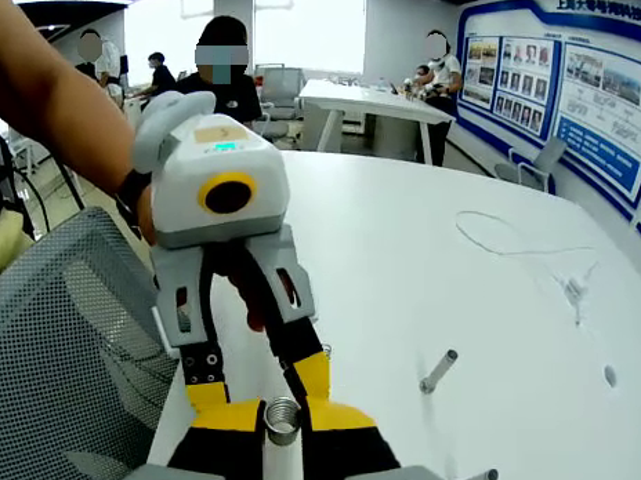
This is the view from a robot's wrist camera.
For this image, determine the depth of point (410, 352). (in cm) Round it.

28 centimeters.

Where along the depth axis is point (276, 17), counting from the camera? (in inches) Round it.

135 inches.

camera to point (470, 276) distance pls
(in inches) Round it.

Its depth is about 15 inches.

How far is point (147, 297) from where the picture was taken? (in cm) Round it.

24 centimeters from the camera.

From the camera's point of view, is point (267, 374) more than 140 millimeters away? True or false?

True

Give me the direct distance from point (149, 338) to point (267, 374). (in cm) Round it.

That's roughly 13 centimeters.

